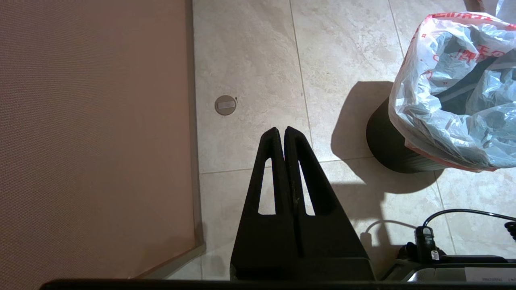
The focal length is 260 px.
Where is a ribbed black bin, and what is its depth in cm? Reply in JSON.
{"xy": [398, 158], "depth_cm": 59.7}
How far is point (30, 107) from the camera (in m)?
0.23
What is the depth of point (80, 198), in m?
0.27
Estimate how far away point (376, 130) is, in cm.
64.5
